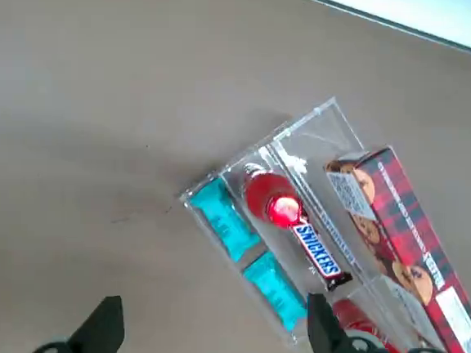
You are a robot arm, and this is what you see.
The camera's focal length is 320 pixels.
- In a straight line, how far is the cookie box at [370, 182] from the fingertips? In mm, please.
- 186 millimetres
